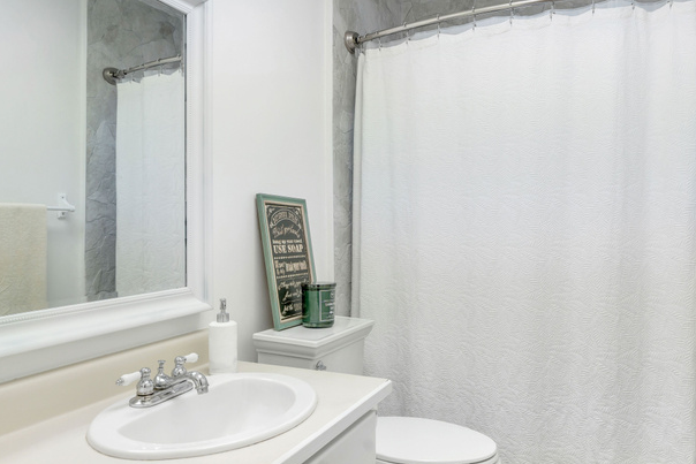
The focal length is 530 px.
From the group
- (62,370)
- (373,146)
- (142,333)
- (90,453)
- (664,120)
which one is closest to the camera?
(90,453)

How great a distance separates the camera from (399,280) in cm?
221

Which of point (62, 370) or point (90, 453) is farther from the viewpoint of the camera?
point (62, 370)

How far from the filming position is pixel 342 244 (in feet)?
7.44

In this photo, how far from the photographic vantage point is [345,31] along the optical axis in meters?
2.26

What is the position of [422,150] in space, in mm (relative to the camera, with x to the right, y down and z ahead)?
(307, -334, 2158)

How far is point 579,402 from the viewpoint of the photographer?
190cm

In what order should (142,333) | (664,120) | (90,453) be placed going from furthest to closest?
1. (664,120)
2. (142,333)
3. (90,453)

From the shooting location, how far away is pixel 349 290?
2311 millimetres

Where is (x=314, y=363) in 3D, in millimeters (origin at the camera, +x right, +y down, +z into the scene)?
(-99, 393, 1582)

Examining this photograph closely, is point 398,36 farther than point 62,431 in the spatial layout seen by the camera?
Yes

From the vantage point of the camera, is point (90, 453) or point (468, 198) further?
point (468, 198)

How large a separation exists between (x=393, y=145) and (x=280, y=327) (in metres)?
0.94

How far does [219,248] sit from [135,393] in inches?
18.9

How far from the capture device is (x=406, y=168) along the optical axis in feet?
7.20

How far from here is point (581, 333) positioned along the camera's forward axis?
1.90m

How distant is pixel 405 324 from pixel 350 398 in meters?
1.06

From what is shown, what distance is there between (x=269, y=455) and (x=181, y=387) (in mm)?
370

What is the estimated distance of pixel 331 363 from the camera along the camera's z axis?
1687mm

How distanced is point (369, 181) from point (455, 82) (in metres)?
0.53

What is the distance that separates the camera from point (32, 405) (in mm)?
1003

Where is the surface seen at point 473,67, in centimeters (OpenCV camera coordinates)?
(50, -65, 208)

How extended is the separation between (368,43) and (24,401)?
1.87 meters
